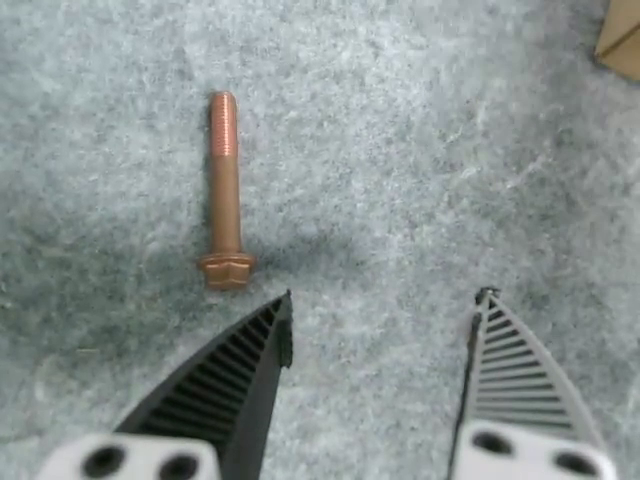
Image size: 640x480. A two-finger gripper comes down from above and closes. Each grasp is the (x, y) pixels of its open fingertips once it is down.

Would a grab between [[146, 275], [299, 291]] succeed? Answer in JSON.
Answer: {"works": true}

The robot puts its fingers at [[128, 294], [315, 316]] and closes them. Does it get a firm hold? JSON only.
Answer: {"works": false, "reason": "slips"}

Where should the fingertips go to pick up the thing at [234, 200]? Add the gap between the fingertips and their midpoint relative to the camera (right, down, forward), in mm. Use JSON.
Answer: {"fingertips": [[217, 82], [239, 310]], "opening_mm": 89, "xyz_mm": [-34, -18, 167]}

